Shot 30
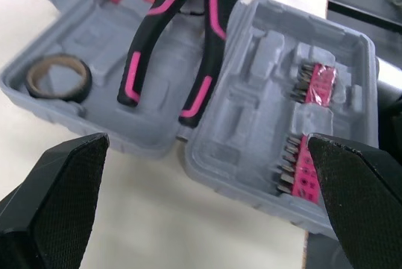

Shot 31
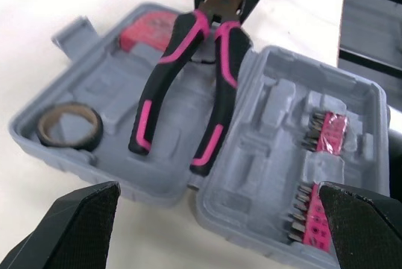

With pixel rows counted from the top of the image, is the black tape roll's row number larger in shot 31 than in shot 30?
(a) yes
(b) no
(a)
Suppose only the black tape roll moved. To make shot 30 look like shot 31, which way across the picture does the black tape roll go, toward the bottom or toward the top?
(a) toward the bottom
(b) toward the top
(a)
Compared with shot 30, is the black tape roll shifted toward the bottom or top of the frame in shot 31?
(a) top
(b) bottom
(b)
